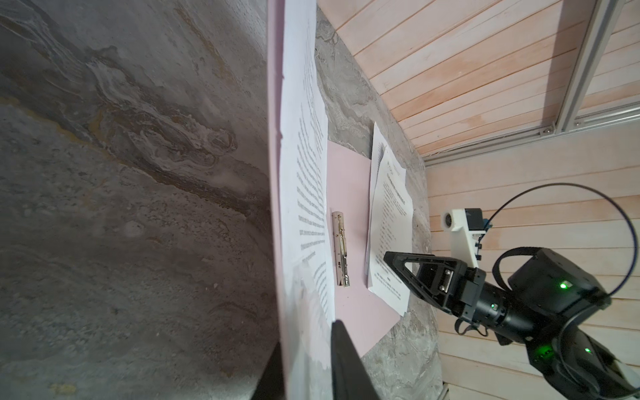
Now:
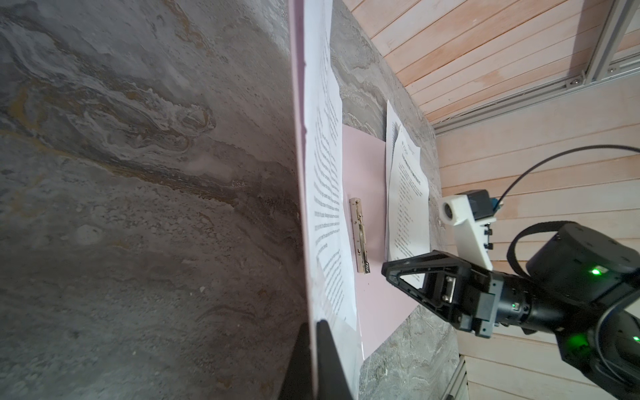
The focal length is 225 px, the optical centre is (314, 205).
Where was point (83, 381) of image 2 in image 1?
[117, 353]
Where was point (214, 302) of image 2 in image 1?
[224, 299]
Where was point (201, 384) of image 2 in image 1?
[208, 371]
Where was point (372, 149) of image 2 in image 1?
[366, 175]
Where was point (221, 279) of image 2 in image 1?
[231, 279]
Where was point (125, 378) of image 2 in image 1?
[149, 355]
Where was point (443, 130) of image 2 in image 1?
[432, 162]
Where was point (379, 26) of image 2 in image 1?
[377, 69]
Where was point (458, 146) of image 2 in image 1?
[445, 178]
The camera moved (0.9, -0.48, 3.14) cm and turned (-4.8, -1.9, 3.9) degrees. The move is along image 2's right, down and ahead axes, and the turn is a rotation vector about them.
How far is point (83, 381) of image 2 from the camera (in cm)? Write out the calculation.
Same point in image 1: (117, 353)
Lens distortion: small, but non-square pixels can throw off triangulation
Depth ≈ 11.3 cm
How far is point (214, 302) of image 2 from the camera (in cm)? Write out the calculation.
Same point in image 1: (224, 299)
Lens distortion: small, but non-square pixels can throw off triangulation
Depth ≈ 16.5 cm
